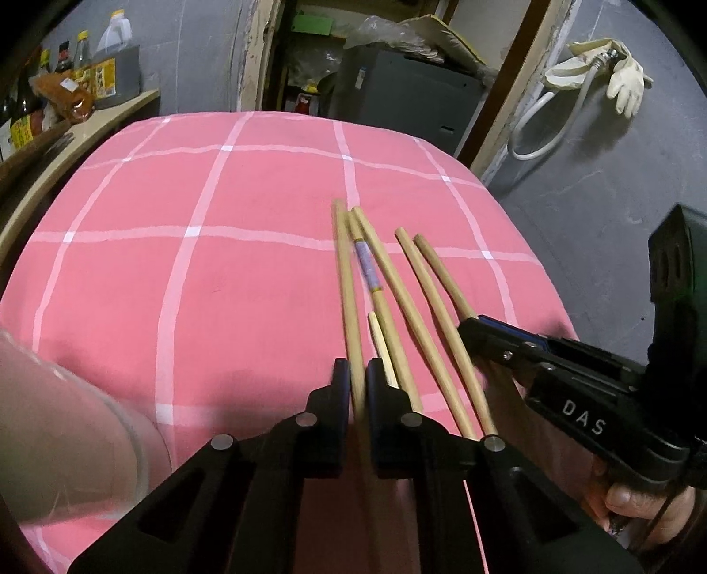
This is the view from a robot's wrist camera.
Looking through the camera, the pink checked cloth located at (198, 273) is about 12.6 centimetres away.
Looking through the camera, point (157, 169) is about 15.8 centimetres away.
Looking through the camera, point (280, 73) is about 96.7 centimetres away.
